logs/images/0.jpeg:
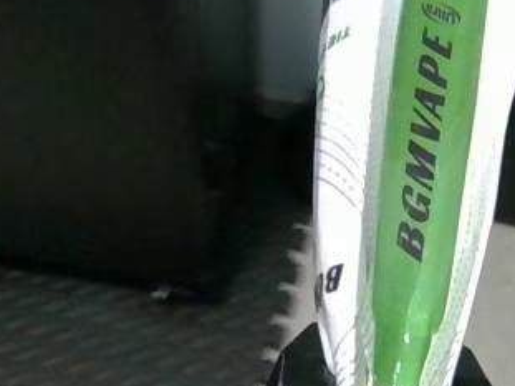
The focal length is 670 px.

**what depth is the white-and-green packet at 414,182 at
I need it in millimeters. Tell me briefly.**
80 mm, roughly.

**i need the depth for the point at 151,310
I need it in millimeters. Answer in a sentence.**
I'd estimate 943 mm.

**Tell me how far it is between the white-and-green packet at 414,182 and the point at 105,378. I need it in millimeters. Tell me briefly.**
Around 862 mm, point to point.

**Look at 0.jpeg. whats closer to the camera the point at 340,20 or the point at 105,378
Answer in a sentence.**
It looks like the point at 340,20 is nearer.

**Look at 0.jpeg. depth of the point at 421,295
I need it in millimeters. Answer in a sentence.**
The camera is 74 mm from the point at 421,295.

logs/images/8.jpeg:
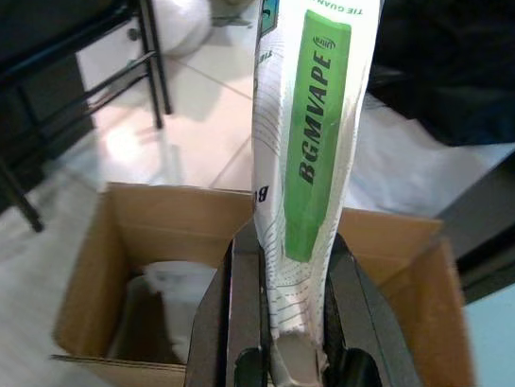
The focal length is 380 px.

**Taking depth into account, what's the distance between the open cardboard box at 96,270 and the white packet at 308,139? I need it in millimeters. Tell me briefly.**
approx 444 mm

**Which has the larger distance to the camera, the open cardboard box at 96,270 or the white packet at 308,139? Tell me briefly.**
Probably the open cardboard box.

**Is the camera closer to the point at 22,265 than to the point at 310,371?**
nope

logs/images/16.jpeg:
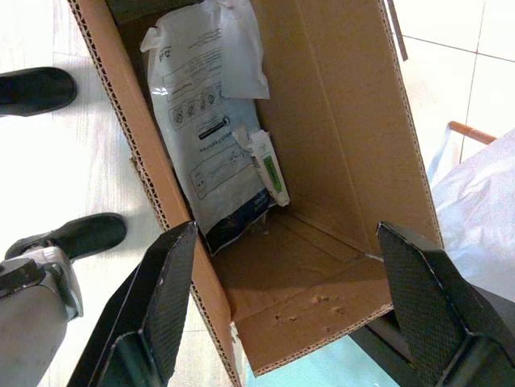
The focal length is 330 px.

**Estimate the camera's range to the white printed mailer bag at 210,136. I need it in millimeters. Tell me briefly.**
Roughly 499 mm.

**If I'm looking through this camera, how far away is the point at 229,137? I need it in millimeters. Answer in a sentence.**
It's about 524 mm away.

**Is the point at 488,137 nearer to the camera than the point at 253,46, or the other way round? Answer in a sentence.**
That would be the point at 253,46.

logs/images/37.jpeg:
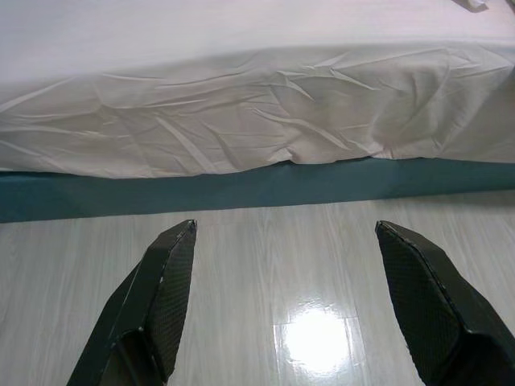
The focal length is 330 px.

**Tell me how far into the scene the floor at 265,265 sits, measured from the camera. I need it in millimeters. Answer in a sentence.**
The depth is 762 mm.

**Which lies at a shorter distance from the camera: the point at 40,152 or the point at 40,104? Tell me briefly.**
The point at 40,104.

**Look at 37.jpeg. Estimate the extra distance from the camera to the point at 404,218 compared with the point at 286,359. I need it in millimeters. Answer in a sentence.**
The point at 404,218 sits 161 mm further back.

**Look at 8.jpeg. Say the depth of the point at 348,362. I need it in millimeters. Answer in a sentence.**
The point at 348,362 sits about 67 mm away.

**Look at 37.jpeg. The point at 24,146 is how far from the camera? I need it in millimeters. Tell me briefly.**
Maybe 532 mm.

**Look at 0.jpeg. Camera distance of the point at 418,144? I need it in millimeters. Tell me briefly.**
Estimated at 82 mm.

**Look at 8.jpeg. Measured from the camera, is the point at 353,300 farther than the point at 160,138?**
nope

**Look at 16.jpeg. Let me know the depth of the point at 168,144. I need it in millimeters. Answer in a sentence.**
Its depth is about 446 mm.

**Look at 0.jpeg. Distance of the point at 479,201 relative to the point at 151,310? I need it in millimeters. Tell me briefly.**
Looks like 897 mm.

